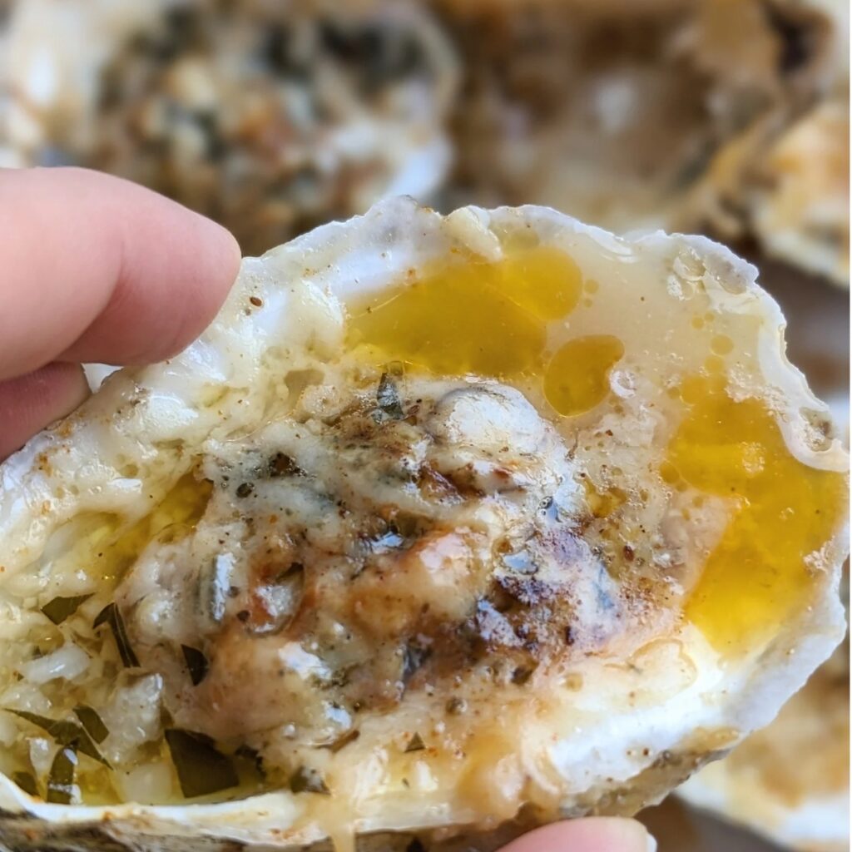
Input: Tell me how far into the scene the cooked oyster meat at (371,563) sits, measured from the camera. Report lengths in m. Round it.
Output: The camera is 0.14 m from the cooked oyster meat at (371,563).
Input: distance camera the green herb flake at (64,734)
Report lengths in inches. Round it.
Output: It's 5 in away.
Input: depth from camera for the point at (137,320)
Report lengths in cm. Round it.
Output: The point at (137,320) sits about 15 cm away.
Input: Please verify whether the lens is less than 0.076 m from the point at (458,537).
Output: No.
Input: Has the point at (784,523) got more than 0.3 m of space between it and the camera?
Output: No.
